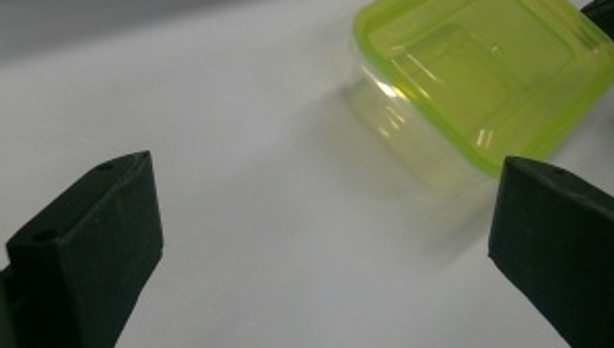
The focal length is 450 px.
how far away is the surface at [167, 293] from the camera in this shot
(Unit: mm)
180mm
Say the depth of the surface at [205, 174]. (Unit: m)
0.210m
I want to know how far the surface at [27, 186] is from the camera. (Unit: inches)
7.2in
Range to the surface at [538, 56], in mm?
257mm
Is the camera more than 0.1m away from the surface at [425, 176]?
yes
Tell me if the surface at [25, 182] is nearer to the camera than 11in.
yes
